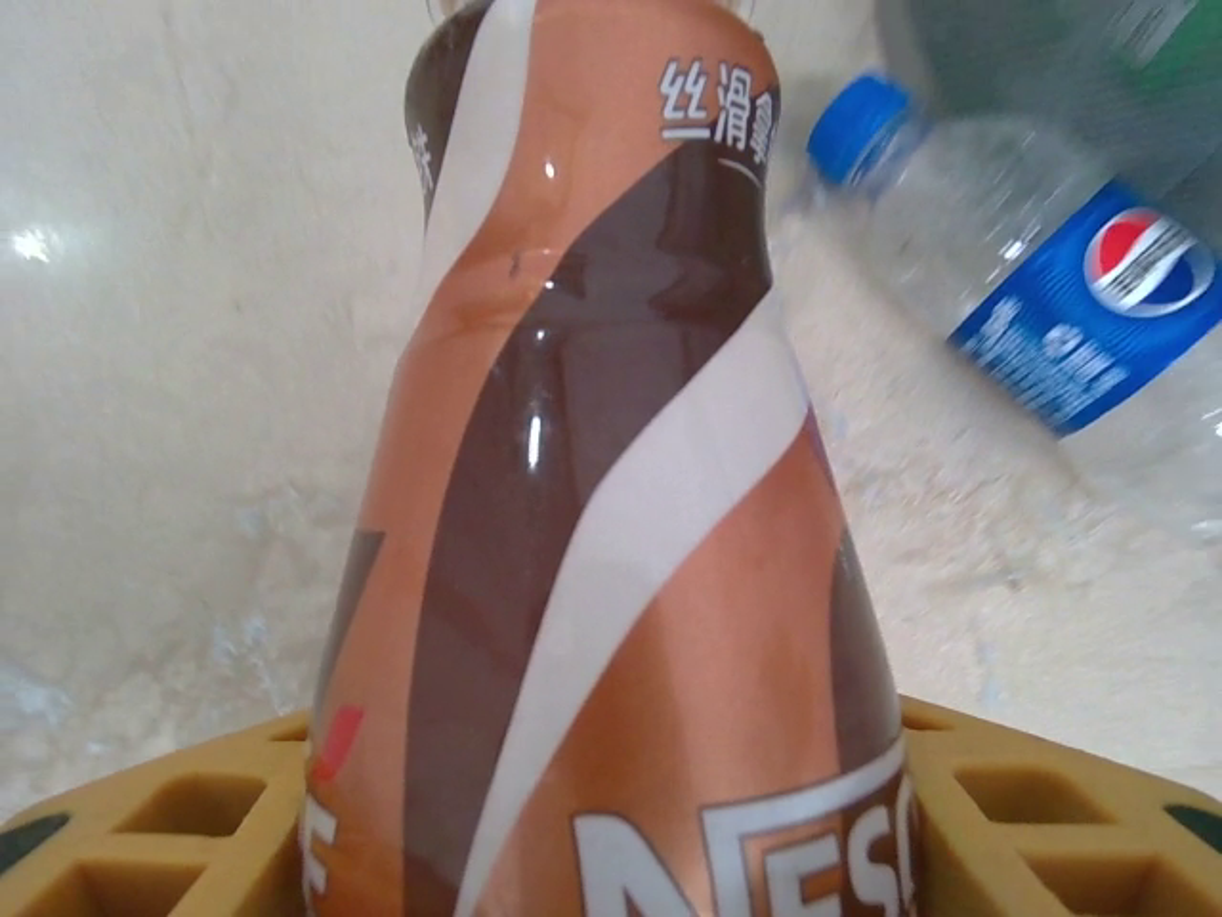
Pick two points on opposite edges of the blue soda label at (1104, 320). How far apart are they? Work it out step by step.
True size ≈ 4.1 cm
Edge pixels: (1035, 251), (1158, 374)
Size in the image = √((1158 - 1035)² + (374 - 251)²) = 174 px
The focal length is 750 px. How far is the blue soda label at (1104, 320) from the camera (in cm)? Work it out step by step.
Depth = focal length × true size / size in the image = 750 × 4.1 / 174 = 17.7 cm
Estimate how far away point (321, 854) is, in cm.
6.1
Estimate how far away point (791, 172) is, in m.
0.242
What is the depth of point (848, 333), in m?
0.230
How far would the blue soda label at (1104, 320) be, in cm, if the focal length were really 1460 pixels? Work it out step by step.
Depth = focal length × true size / size in the image = 1460 × 4.1 / 174 = 34.4 cm
